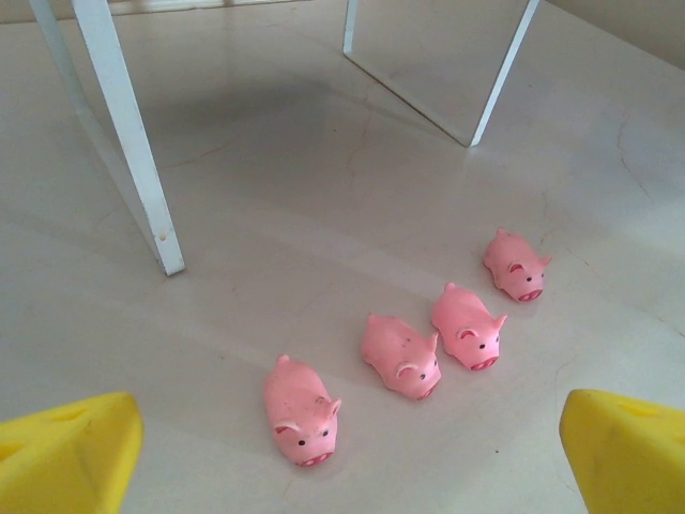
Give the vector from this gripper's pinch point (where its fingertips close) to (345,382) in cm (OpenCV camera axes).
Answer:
(0.0, 3.3, 13.3)

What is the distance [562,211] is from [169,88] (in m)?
0.37

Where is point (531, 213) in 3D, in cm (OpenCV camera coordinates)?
(15.2, -3.5, 33.8)

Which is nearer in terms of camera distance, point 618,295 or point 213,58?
point 618,295

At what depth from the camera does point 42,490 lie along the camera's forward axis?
0.07 meters

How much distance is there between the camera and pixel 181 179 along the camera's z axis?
31.6cm

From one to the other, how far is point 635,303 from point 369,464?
0.22m

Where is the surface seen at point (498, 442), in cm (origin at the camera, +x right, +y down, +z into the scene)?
(8.0, 9.6, 21.5)

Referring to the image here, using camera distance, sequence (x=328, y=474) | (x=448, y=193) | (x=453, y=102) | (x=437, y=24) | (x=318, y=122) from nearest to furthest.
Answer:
(x=328, y=474) → (x=448, y=193) → (x=318, y=122) → (x=453, y=102) → (x=437, y=24)

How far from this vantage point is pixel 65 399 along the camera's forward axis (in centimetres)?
20.4

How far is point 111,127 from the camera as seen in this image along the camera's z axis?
345 millimetres

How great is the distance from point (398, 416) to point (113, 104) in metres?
0.20

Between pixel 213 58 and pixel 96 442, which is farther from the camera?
pixel 213 58

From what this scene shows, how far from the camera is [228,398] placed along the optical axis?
0.21m

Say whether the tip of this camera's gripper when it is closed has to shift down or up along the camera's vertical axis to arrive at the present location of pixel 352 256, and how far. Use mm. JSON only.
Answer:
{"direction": "up", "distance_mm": 35}

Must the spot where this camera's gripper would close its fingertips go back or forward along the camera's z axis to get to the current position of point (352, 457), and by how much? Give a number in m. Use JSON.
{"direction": "forward", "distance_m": 0.109}

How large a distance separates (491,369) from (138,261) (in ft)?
0.73

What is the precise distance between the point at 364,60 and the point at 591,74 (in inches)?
11.74

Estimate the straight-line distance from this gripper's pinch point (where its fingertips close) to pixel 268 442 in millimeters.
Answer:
128

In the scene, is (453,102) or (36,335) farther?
(453,102)

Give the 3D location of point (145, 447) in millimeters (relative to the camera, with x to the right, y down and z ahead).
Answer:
(-93, 89, 195)

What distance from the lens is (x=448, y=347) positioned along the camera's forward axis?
0.24 metres

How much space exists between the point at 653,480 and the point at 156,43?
1.741 ft

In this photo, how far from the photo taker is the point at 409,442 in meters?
0.21

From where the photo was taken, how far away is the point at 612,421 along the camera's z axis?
0.251ft

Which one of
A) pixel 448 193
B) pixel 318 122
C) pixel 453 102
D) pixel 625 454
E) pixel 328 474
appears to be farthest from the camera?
pixel 453 102

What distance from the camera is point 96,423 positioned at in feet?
0.26
